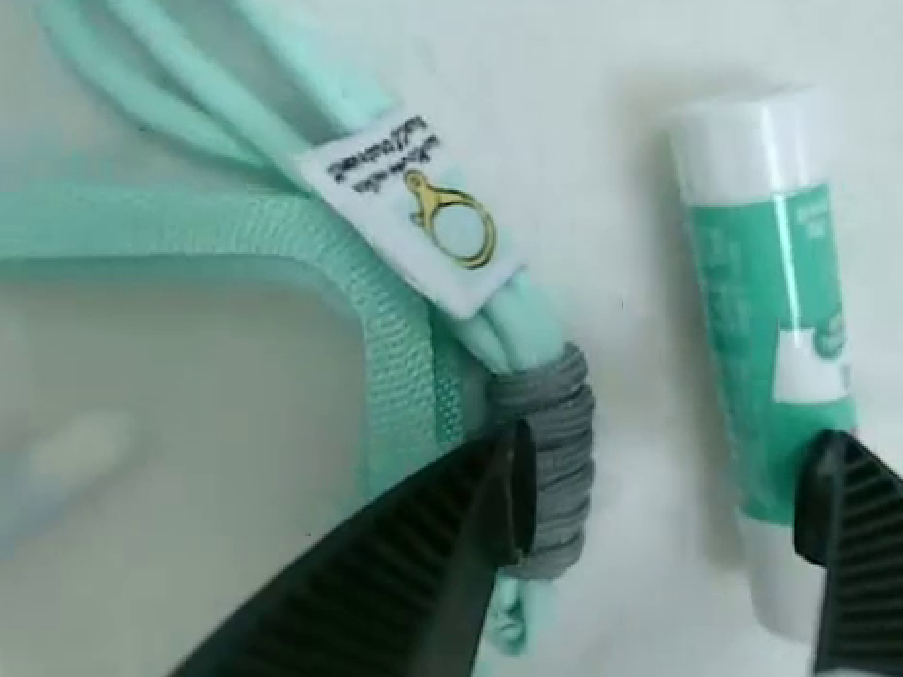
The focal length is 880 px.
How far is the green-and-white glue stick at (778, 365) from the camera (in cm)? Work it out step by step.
Physical size ≈ 1.9 cm
Endpoints: (720, 376), (847, 353)
Size in the image = √((847 - 720)² + (376 - 353)²) = 129 px
Depth = focal length · physical size / size in the image = 880 · 1.9 / 129 = 13.0 cm
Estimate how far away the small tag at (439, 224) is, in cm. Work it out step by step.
Physical size ≈ 3.0 cm
Endpoints: (353, 138), (501, 286)
Size in the image = √((501 - 353)² + (286 - 138)²) = 209 px
Depth = focal length · physical size / size in the image = 880 · 3.0 / 209 = 12.6 cm
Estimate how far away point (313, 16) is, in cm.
13.1
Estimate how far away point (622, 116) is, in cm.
13.6
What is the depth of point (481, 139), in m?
0.137
